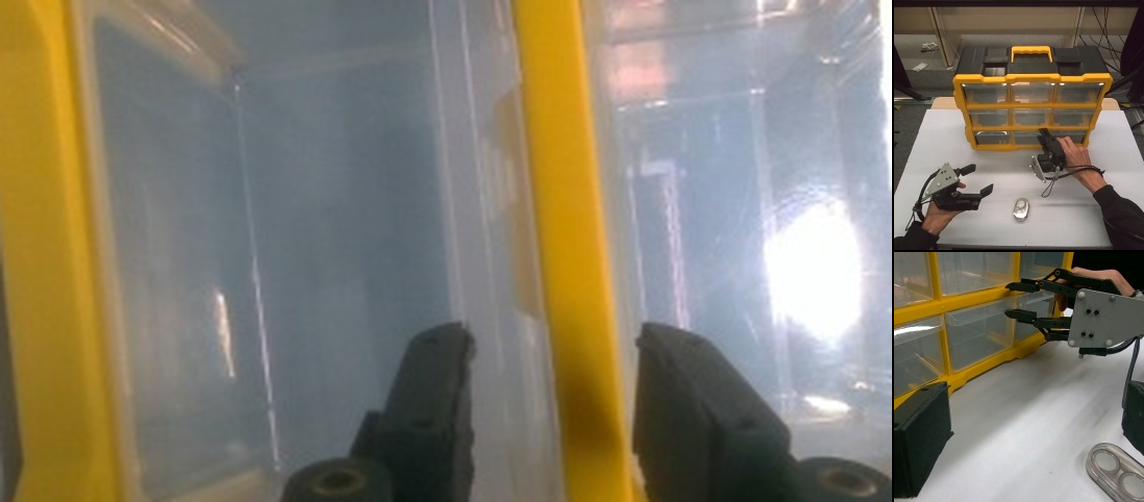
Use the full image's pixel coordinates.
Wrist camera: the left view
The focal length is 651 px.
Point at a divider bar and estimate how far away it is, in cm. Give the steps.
Pixel: (568, 312)
Edges: (550, 331), (615, 324)
Span in the image = sqrt((615 - 550)**2 + (331 - 324)**2) = 65 px
Physical span ~ 1.2 cm
Distance = focal length * physical span / span in the image = 651 * 1.2 / 65 = 12.0 cm
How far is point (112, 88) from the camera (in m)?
0.129
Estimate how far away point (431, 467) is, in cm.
7.3
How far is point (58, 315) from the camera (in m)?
0.120
